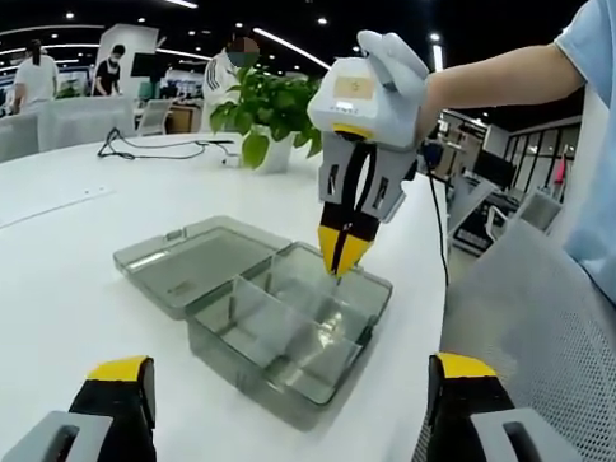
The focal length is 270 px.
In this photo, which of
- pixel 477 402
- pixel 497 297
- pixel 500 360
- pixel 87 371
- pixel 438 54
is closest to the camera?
pixel 477 402

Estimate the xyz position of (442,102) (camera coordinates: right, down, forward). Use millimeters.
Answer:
(126, -120, 207)

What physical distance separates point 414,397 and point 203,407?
0.170 meters

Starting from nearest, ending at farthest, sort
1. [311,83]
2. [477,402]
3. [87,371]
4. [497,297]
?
[477,402] < [87,371] < [497,297] < [311,83]

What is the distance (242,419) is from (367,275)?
0.584ft

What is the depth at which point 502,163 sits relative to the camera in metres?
2.795

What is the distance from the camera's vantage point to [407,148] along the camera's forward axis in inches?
7.38

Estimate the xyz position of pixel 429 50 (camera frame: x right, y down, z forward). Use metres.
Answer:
(2.088, -3.031, 3.414)

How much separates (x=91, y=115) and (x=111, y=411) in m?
1.180

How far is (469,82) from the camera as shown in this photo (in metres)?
0.193

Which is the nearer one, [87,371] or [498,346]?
[87,371]

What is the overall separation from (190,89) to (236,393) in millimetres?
5311

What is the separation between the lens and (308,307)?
0.873 feet

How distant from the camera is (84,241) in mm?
256

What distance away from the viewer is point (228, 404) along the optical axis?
15.0 cm

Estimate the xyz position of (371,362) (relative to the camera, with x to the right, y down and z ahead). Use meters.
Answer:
(0.058, 0.117, 0.217)

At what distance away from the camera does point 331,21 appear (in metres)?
3.450

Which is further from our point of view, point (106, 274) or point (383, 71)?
point (106, 274)

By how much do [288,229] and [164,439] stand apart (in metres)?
0.345

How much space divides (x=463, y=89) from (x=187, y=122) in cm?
427.3

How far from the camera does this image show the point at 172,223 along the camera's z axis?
356mm

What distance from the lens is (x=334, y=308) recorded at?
0.894 feet

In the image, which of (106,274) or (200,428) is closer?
(200,428)
